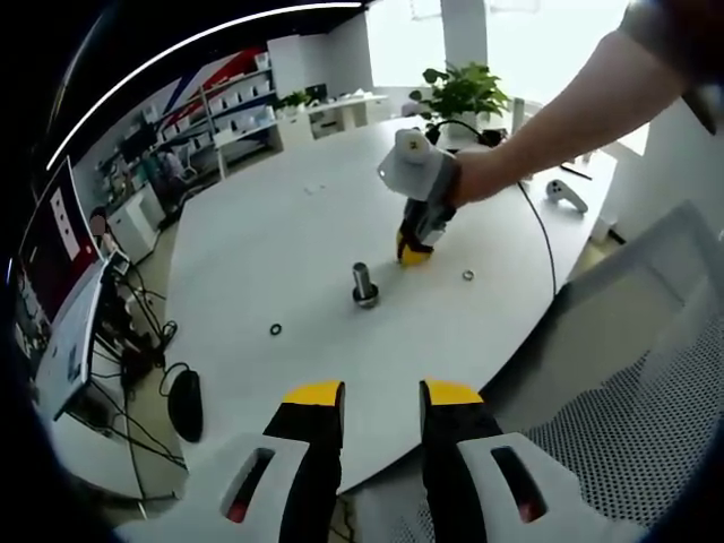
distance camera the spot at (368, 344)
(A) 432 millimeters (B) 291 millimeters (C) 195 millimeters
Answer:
B
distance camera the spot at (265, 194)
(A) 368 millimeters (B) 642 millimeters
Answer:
B
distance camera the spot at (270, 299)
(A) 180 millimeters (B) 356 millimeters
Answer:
B
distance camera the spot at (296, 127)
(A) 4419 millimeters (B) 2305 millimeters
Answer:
B
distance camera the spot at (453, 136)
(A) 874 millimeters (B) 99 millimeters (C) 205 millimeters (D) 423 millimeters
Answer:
A
